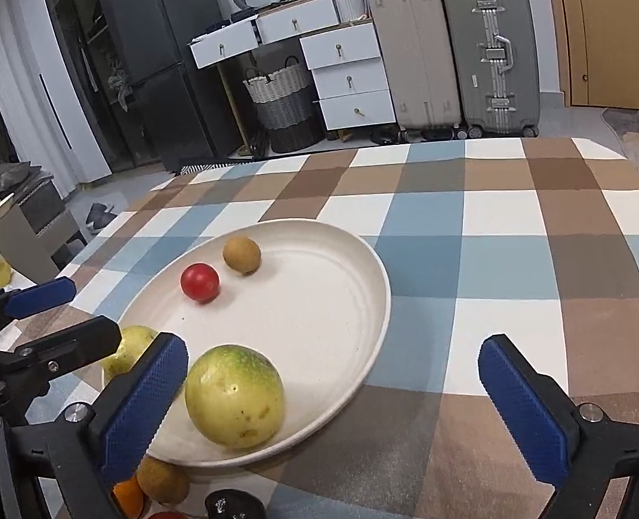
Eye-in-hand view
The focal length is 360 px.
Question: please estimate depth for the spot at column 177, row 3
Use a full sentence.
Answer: The depth of the spot at column 177, row 3 is 156.8cm.

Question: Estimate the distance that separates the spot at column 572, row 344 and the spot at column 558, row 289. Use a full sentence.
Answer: The distance from the spot at column 572, row 344 to the spot at column 558, row 289 is 4.5cm.

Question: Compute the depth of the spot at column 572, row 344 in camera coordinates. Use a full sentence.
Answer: The depth at the spot at column 572, row 344 is 16.1cm.

